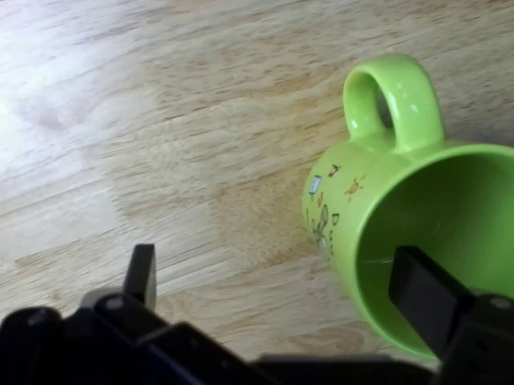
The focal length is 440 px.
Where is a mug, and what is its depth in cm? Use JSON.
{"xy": [469, 201], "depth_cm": 21.9}
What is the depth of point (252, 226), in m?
0.262
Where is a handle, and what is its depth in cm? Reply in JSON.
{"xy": [392, 73], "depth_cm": 16.8}
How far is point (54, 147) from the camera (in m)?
0.255
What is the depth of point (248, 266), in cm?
26.9
